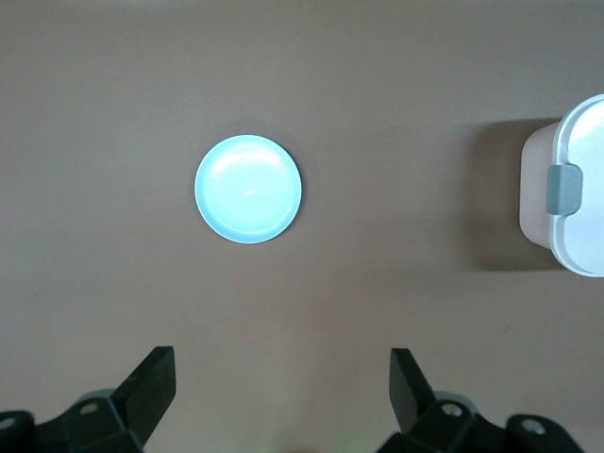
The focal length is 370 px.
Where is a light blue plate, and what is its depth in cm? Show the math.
Pixel: (248, 186)
Opposite edges: (248, 135), (248, 243)
Size in pixels = 243 - 135 = 108 px
True size ≈ 18.4 cm
Depth = focal length · true size / size in pixels = 370 · 18.4 / 108 = 63.0 cm
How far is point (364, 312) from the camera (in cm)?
66.4
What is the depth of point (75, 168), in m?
0.656
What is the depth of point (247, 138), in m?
0.616
